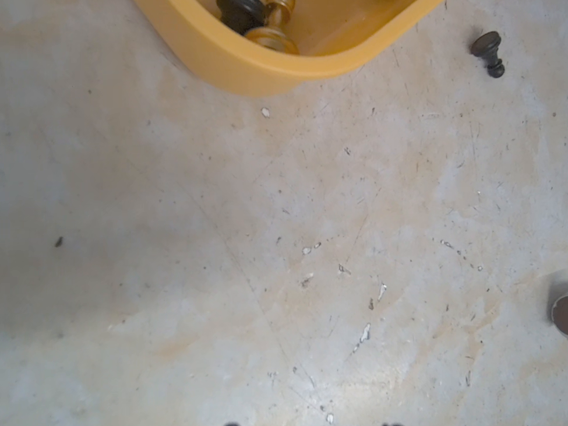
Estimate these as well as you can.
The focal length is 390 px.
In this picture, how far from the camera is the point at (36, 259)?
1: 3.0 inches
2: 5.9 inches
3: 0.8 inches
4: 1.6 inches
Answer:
2
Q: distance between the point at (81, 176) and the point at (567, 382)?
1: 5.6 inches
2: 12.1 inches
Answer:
2
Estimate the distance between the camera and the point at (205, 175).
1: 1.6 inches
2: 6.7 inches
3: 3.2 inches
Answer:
2
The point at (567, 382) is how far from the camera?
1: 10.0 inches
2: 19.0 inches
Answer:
1
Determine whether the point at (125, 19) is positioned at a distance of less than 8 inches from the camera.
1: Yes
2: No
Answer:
1
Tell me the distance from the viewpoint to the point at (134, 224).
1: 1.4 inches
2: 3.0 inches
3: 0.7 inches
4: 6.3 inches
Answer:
4
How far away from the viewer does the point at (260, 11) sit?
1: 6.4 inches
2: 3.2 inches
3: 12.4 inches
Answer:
1
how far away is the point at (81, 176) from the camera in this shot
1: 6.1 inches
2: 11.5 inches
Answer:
1
